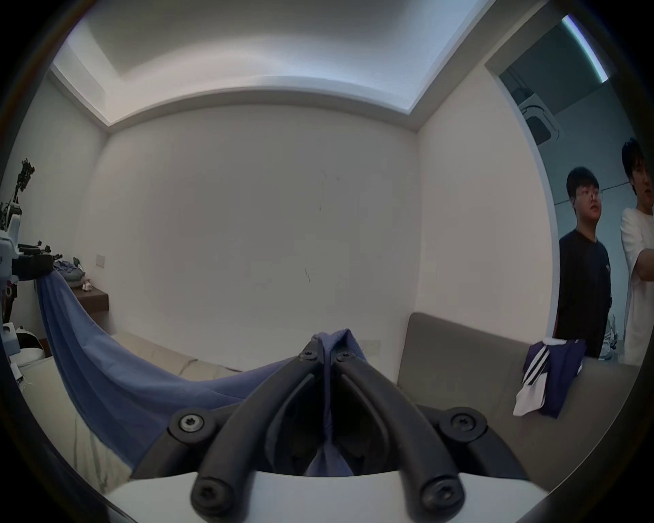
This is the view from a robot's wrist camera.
The spot at column 191, row 152 — depth? In millimeters, please. Tell me briefly.
It's roughly 975 mm from the lens.

The spot at column 387, row 180 — depth? In millimeters, please. Tell me briefly.
It's roughly 1124 mm from the lens.

The spot at column 299, row 118 — depth? In millimeters, please. Tell me briefly.
It's roughly 1082 mm from the lens.

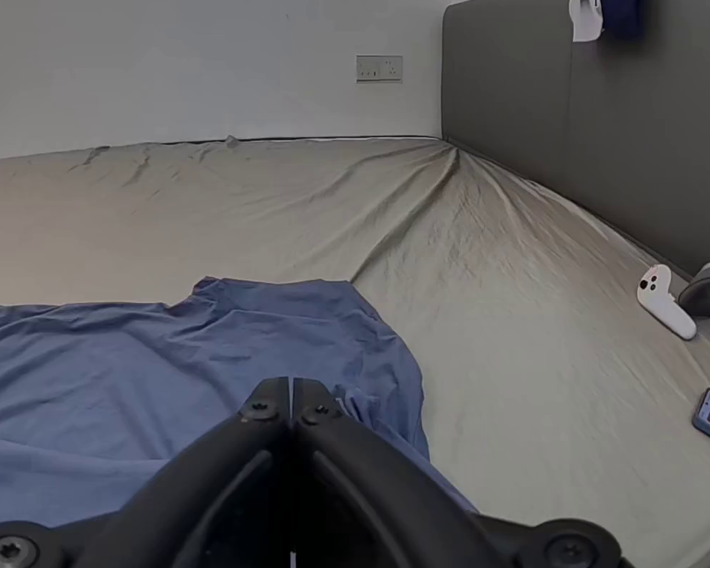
The spot at column 87, row 499 — depth? In millimeters, please. Tell me briefly.
It's roughly 255 mm from the lens.

The spot at column 541, row 63 — depth? In millimeters, please. Tell me briefly.
It's roughly 818 mm from the lens.

The spot at column 426, row 138 — depth? In millimeters, please. Tell me briefly.
It's roughly 1501 mm from the lens.

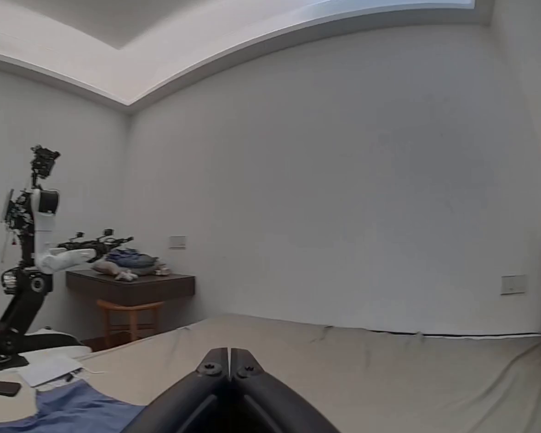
The spot at column 361, row 173 — depth? In millimeters, please. Tell me briefly.
It's roughly 1394 mm from the lens.

The spot at column 367, row 98 — depth? In millimeters, please. Tell me briefly.
It's roughly 1415 mm from the lens.

The spot at column 362, row 307 — depth? In millimeters, please. Tell me briefly.
It's roughly 1302 mm from the lens.

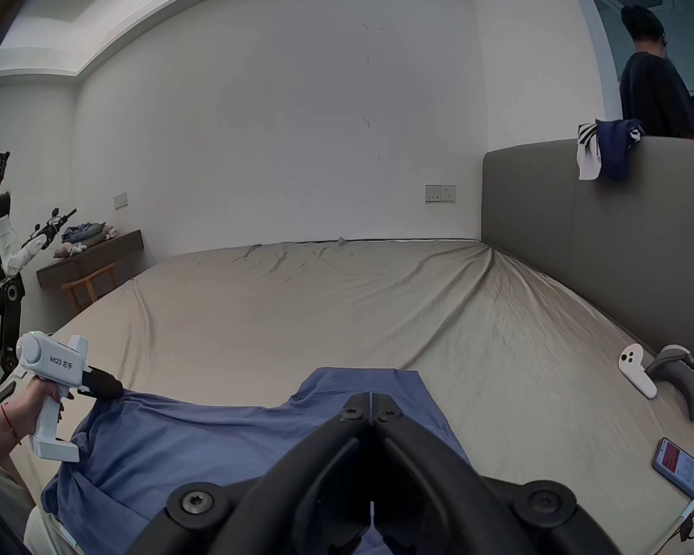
The spot at column 326, row 139 — depth? In millimeters, please. Tell me briefly.
It's roughly 1223 mm from the lens.

The spot at column 197, row 183 — depth? In millimeters, please. Tell me briefly.
It's roughly 1322 mm from the lens.

The spot at column 482, row 365 — depth? In millimeters, please. Tell me briefly.
It's roughly 395 mm from the lens.

